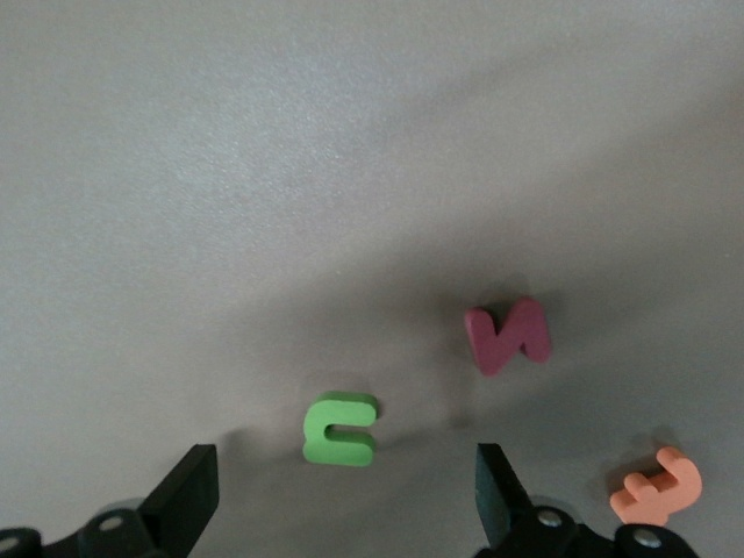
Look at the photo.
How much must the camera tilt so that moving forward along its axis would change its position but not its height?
83 degrees
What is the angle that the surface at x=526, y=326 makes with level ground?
3 degrees
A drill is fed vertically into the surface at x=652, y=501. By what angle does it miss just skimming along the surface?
87 degrees
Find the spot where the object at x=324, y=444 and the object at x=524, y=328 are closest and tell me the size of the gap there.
3.6 centimetres
